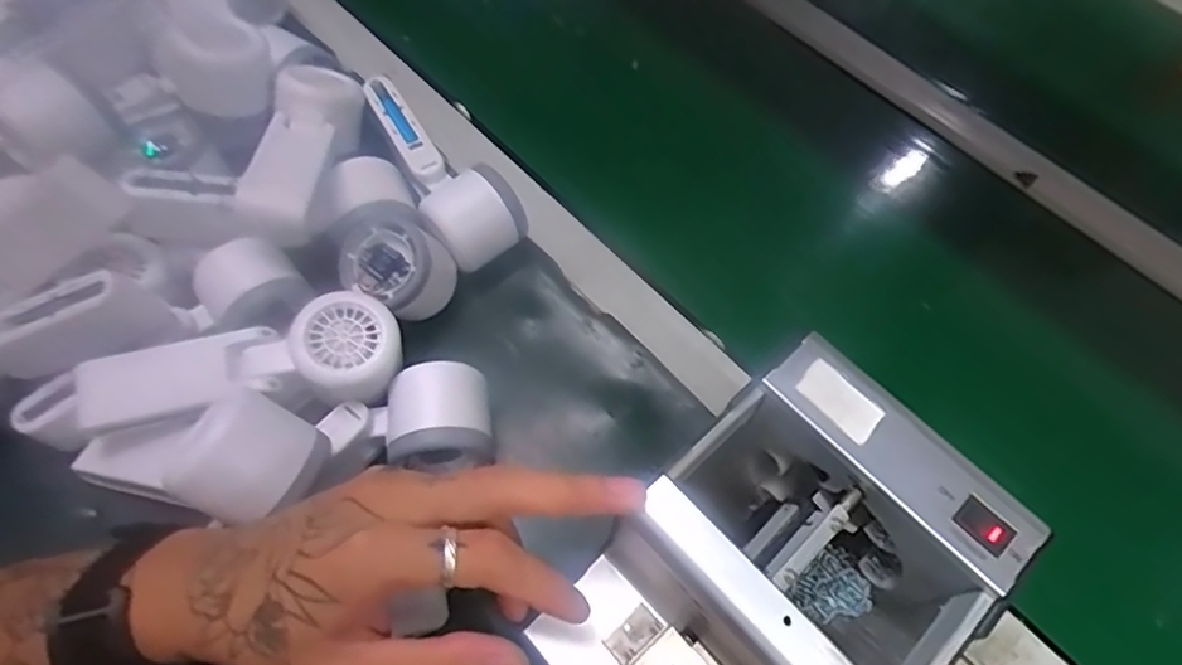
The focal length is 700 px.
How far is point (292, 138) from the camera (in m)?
0.43
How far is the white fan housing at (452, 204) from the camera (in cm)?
49.1
